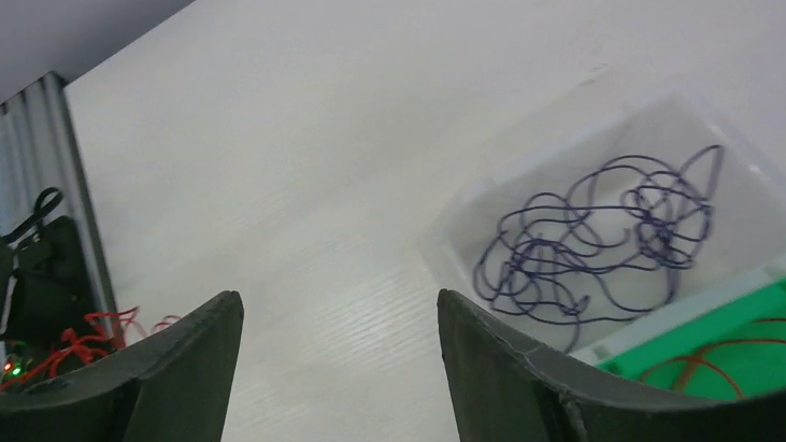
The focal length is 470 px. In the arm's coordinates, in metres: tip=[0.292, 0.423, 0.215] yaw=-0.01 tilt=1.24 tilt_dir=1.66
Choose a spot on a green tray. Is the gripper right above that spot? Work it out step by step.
Green tray: pixel (748, 298)
Going straight down, the gripper lands at: (417, 360)
Gap right in the picture ≈ 0.171 m
Gap up in the picture ≈ 0.016 m
Picture right, in the arm's axes = (cos(yaw), sin(yaw)) = (cos(-0.01), sin(-0.01)) = (1.000, -0.010)
Picture up, in the arm's axes = (-sin(yaw), cos(yaw)) = (0.010, 1.000)
Move = gap right · picture right + gap up · picture up = 0.171 · (1.000, -0.010) + 0.016 · (0.010, 1.000) = (0.171, 0.014) m
Target = tip + move = (0.292, 0.423) + (0.171, 0.014) = (0.463, 0.437) m
Length of the move = √(0.171² + 0.014²) = 0.172 m
Lined up (within 0.02 m)? 0.172 ≥ 0.02, so no
